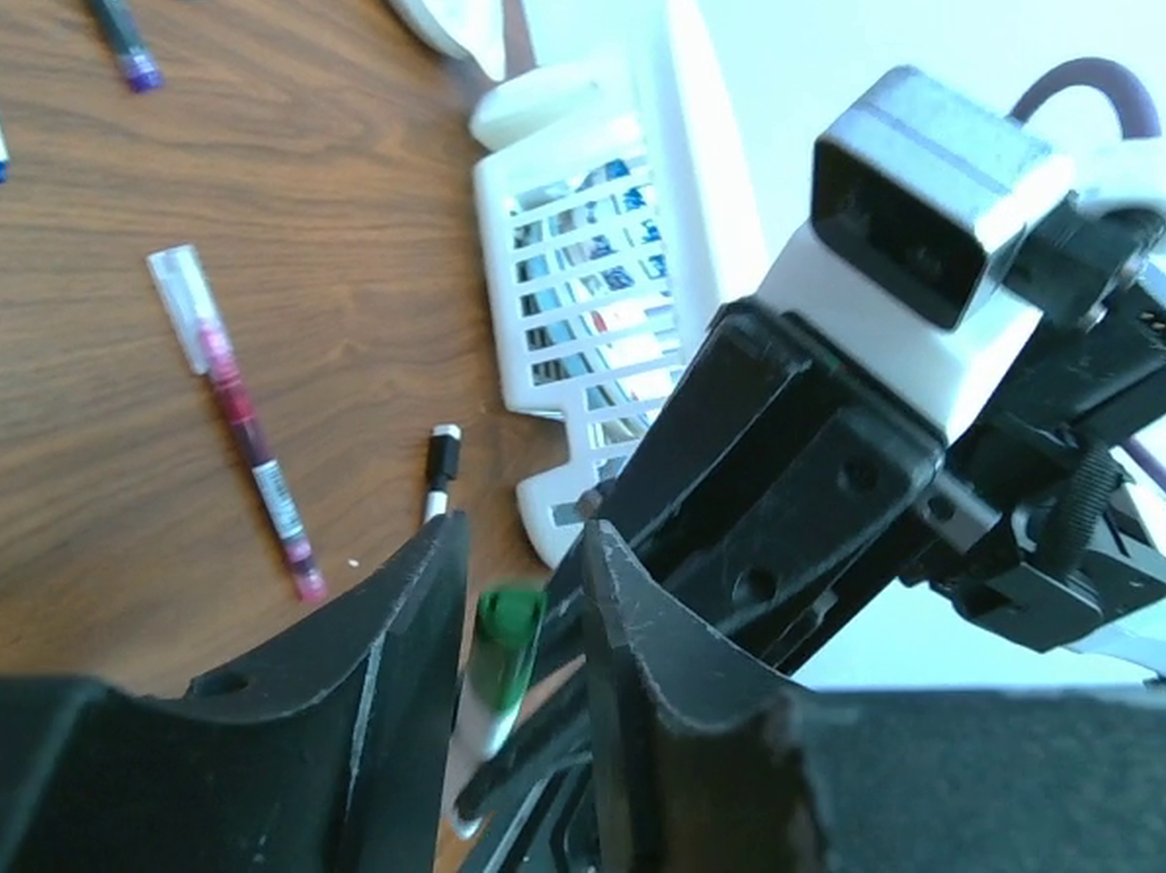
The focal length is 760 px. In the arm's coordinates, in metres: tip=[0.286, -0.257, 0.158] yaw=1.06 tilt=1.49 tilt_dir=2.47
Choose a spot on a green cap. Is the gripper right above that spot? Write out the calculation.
Green cap: pixel (506, 618)
Where the gripper would land: (26, 625)
Error right in the picture: about -0.005 m (as if seen from straight overhead; perspective puts the point's pixel right of the landing spot)
Error up in the picture: about -0.016 m
Picture right, in the arm's axes = (cos(yaw), sin(yaw)) = (cos(1.06), sin(1.06)) = (0.489, 0.872)
Picture up, in the arm's axes = (-sin(yaw), cos(yaw)) = (-0.872, 0.489)
Move = error right * picture right + error up * picture up = -0.005 * (0.489, 0.872) + (-0.016) * (-0.872, 0.489) = (0.012, -0.012) m
Goal = tip + move = (0.286, -0.257) + (0.012, -0.012) = (0.298, -0.269) m
Distance to move = sqrt(0.012^2 + (-0.012)^2) = 0.017 m
Lined up (within 0.02 m)? 0.017 < 0.02, so yes
